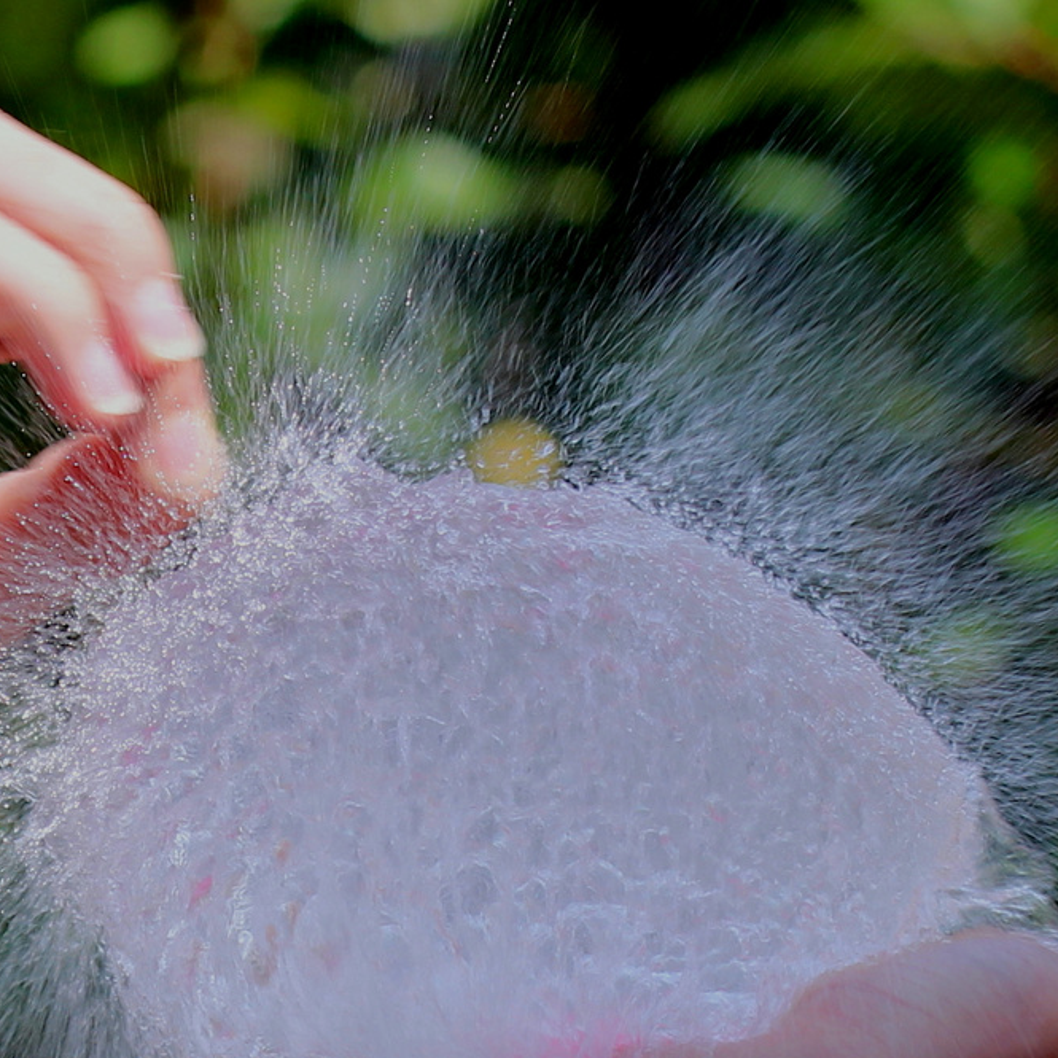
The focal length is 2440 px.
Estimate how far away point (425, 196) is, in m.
0.546
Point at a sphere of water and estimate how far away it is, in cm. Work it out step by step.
Location: (478, 794)
Endpoints: (34, 802), (980, 794)
Apparent span = sqrt((980 - 34)^2 + (802 - 794)^2) = 946 px
Physical span: about 17.0 cm
Depth = focal length * physical span / apparent span = 2440 * 17.0 / 946 = 43.8 cm
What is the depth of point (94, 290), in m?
0.428
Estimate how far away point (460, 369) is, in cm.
55.1
